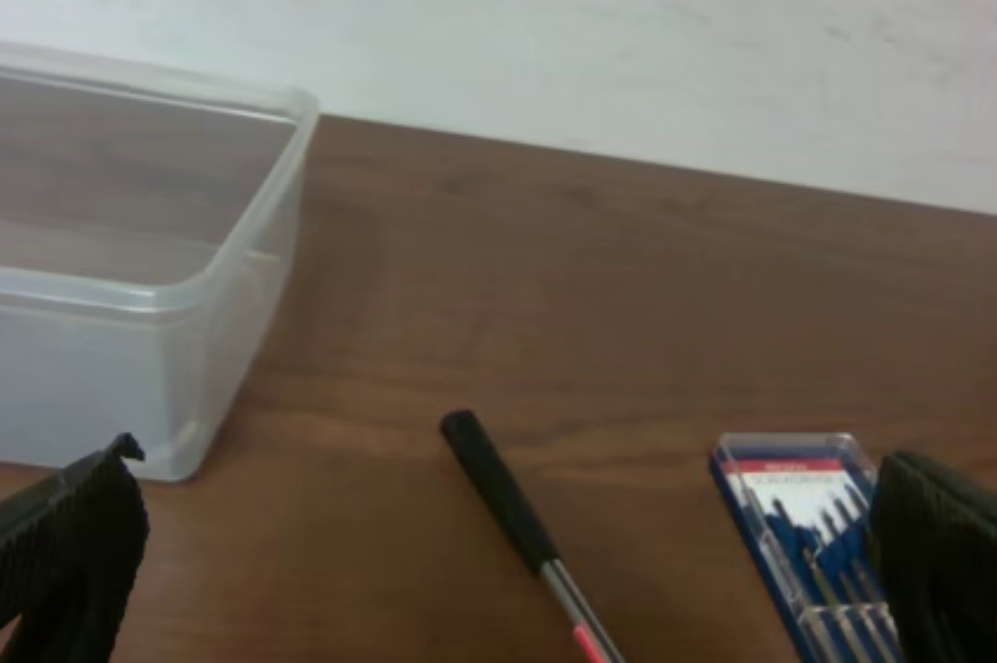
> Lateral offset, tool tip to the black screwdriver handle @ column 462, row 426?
I'd say 0.017 m to the left.
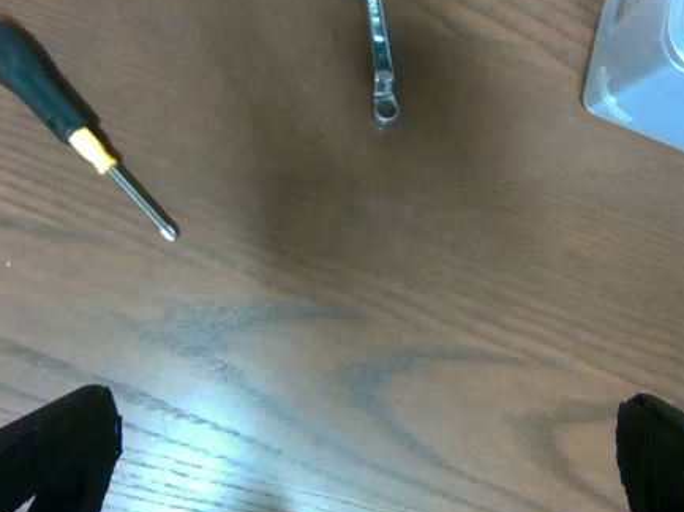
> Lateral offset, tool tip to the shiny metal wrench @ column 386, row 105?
I'd say 0.010 m to the right.
